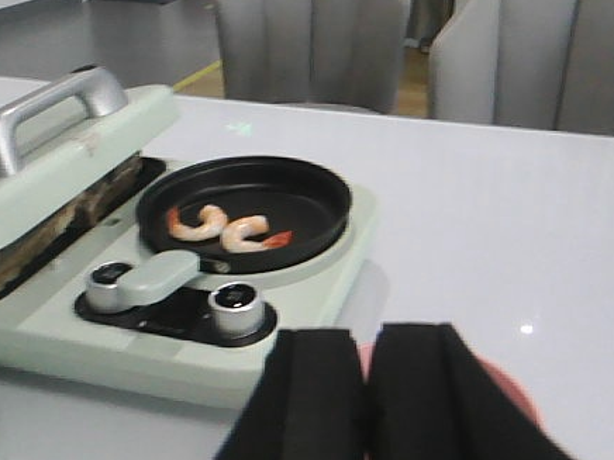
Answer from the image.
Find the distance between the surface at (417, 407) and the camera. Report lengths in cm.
9.3 centimeters
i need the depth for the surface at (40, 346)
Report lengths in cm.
43.9 centimeters
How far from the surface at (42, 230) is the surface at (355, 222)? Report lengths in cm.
22.5 centimeters
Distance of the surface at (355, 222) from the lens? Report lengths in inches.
21.4 inches
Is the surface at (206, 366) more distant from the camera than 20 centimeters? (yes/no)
Yes
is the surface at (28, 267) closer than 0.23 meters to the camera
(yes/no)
No
